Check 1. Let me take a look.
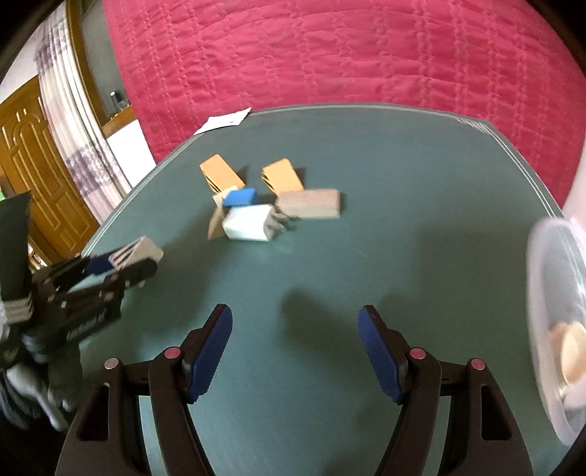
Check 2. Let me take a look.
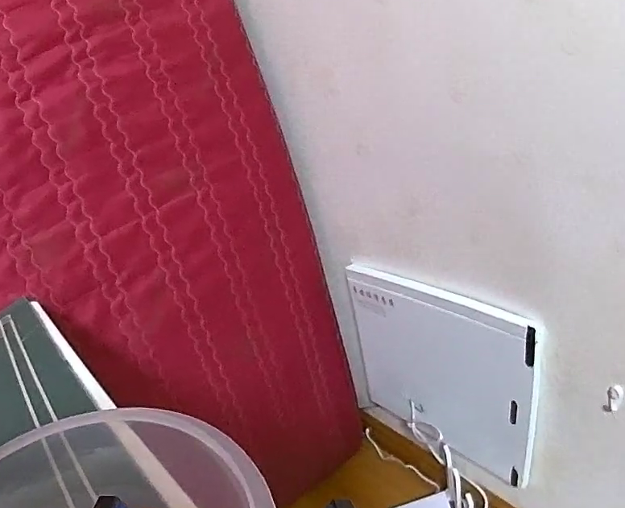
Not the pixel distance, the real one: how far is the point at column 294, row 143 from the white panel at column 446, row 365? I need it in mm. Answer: Somewhere around 469mm.
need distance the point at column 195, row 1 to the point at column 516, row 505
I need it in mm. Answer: Around 1043mm, point to point.
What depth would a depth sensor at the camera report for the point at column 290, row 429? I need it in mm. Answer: 975mm or so.
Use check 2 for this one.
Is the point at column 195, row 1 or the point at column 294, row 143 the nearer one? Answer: The point at column 195, row 1 is in front.
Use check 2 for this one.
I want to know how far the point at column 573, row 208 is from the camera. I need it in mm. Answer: 541mm, roughly.
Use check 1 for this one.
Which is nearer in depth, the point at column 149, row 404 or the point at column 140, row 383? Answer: The closer one is the point at column 140, row 383.
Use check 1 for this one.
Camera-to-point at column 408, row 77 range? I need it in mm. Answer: The depth is 380mm.
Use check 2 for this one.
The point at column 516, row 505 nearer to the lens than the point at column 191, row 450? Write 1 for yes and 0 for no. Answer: 0
